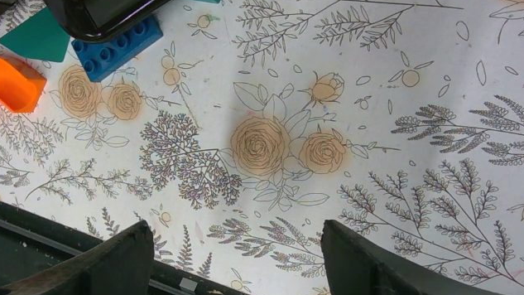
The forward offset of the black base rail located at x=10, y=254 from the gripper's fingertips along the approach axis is 8 cm.
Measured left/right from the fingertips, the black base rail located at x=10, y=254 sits 21 cm left.
